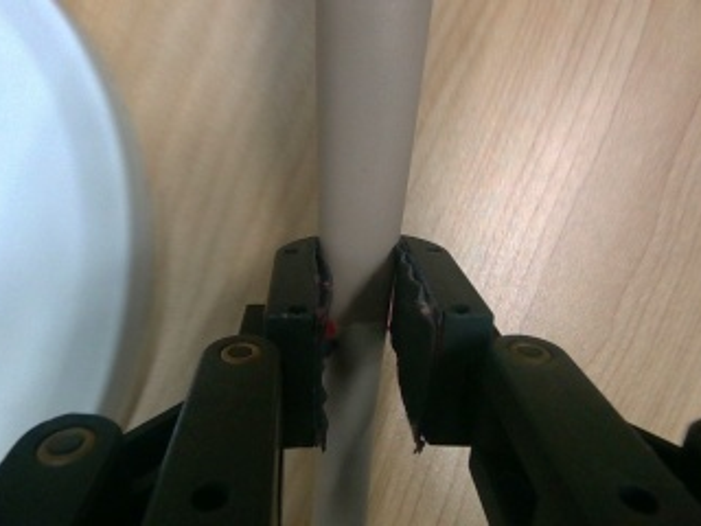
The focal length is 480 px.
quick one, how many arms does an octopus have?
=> An octopus has eight arms.
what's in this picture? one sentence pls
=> A black gripper with its two jaws on either side of a pale cylindrical rod, above a light wood-grain surface.
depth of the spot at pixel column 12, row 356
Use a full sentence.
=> The z-distance from the camera to the spot at pixel column 12, row 356 is 10.9 centimeters.
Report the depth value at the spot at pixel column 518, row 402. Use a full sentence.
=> Relative to the camera, the spot at pixel column 518, row 402 sits at a depth of 6.4 centimeters.
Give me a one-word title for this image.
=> Gripper
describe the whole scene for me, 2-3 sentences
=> A black two-fingered gripper is closed around or positioned on either side of a smooth grey-beige rod that runs from the top to the bottom of the view. Behind it is a light wood-grain surface. A pale, round-edged object is partly visible at the left.
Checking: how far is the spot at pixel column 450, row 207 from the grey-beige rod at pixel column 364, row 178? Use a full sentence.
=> The estimated distance from the grey-beige rod at pixel column 364, row 178 to the spot at pixel column 450, row 207 is 5.1 centimeters.
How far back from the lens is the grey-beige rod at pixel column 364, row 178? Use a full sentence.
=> In camera coordinates, the grey-beige rod at pixel column 364, row 178 has a depth of 8.2 centimeters.
